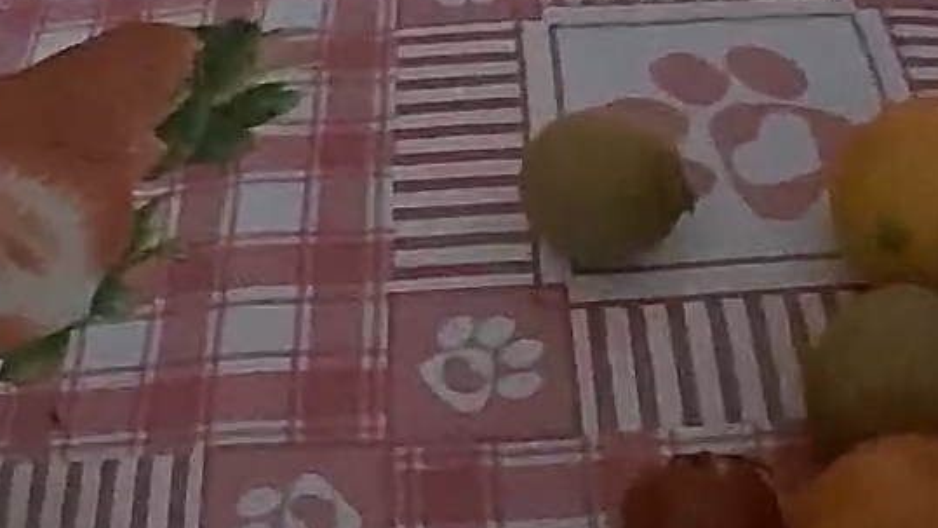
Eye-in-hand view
<question>Rotate the picture 270 degrees clockwise. Does the brown kiwi seen at (897, 358) end up below or above the green kiwi seen at (609, 187)? Answer in JSON.</question>
<answer>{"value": "above"}</answer>
<question>Cutting the print down the middle and keeping only the right piece, would you still have most of the brown kiwi seen at (897, 358)? Answer in JSON.</question>
<answer>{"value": "yes"}</answer>
<question>If the items were listed from top to bottom as they appear in the image, would the green kiwi seen at (609, 187) come after the brown kiwi seen at (897, 358)? Answer in JSON.</question>
<answer>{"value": "no"}</answer>
